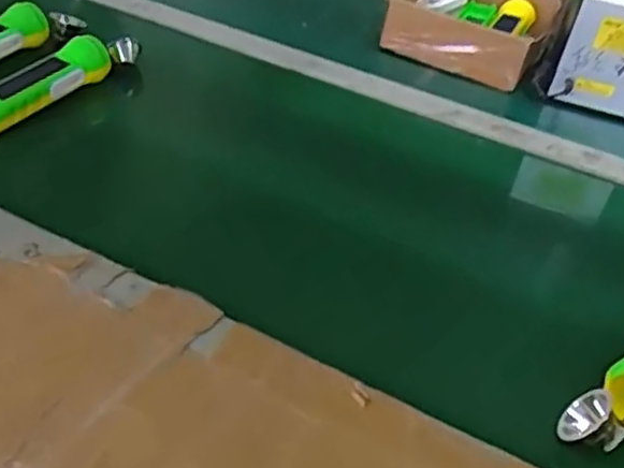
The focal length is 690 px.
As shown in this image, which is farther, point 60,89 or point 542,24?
point 542,24

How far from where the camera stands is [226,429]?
449 mm

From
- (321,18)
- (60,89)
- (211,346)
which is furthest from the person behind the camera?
(321,18)

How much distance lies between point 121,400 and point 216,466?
79mm

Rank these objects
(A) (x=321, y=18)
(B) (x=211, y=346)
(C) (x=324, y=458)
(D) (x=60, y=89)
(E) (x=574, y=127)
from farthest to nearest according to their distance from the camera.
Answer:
(A) (x=321, y=18), (E) (x=574, y=127), (D) (x=60, y=89), (B) (x=211, y=346), (C) (x=324, y=458)

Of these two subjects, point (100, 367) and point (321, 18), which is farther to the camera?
point (321, 18)

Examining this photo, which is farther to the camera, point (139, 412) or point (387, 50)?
point (387, 50)

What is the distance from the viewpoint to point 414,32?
2.886ft

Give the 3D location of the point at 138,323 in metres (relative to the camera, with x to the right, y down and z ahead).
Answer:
(-0.127, 0.065, 0.502)

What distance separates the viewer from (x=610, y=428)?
1.524ft

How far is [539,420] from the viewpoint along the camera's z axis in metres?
1.054

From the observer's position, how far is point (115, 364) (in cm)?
47.6

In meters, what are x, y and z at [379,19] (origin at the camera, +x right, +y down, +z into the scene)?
(0.092, -0.292, 0.922)

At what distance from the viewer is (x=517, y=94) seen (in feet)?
2.894

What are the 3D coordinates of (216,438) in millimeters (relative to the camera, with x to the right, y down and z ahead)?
(-61, 130, 444)

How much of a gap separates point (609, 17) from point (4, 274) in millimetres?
684

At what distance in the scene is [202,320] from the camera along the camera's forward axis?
506 millimetres

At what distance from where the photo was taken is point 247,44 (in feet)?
3.053

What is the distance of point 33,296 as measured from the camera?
0.511 m

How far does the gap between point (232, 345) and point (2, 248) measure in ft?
0.677

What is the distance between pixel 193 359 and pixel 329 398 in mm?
98

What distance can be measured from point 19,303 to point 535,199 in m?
0.675

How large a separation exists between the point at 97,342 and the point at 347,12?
638 mm
